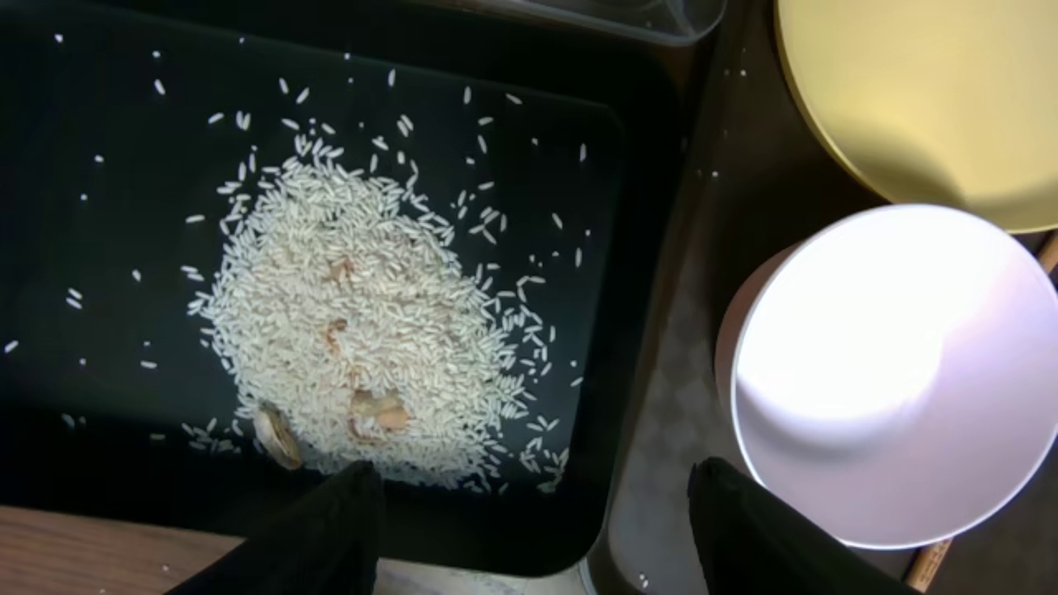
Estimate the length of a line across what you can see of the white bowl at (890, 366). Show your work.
Physical size ≈ 12.5 cm
Edge pixels: (887, 207), (887, 547)
Apparent size = 547 - 207 = 340 px
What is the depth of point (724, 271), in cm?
22.2
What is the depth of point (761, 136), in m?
0.217
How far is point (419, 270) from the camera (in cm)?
21.3
